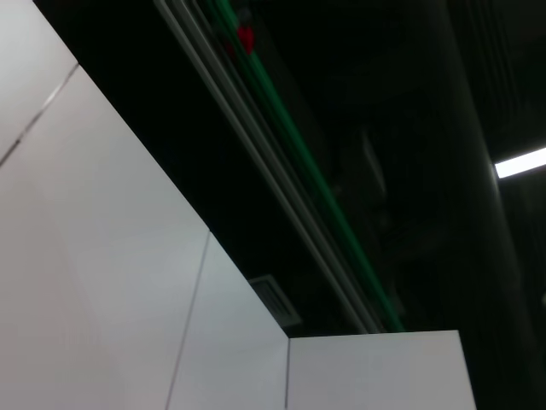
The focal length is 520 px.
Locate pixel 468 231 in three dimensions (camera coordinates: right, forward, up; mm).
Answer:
(1174, 3056, -141)

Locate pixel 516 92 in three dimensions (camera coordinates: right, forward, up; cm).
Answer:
(121.2, 255.9, 56.1)

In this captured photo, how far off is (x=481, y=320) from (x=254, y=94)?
2641mm

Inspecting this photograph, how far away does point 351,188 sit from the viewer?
2735 mm

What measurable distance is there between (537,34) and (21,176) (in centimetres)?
242.8

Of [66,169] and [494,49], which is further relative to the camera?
[494,49]

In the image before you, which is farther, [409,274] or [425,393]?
[409,274]

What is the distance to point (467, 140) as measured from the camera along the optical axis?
8.602 ft

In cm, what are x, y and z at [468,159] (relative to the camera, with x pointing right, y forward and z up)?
(103.0, 268.3, 24.8)

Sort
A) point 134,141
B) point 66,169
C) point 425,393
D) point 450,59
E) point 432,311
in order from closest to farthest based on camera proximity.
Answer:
point 66,169, point 134,141, point 425,393, point 450,59, point 432,311

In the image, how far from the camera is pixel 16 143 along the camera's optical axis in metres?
0.656

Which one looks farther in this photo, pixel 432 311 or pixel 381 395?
pixel 432 311

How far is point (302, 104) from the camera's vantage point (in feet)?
8.490

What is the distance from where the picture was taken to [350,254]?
2.883 metres

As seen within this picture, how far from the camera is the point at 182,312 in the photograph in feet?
2.910

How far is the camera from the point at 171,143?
242.9cm

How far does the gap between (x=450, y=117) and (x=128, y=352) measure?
2220mm

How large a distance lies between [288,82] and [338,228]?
0.812 meters

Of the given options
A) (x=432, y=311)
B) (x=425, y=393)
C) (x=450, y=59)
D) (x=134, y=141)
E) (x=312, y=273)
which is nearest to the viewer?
(x=134, y=141)

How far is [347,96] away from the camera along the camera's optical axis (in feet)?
8.440

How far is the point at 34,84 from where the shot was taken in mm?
709

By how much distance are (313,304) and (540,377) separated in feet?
7.562

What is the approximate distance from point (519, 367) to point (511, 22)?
2.953 metres
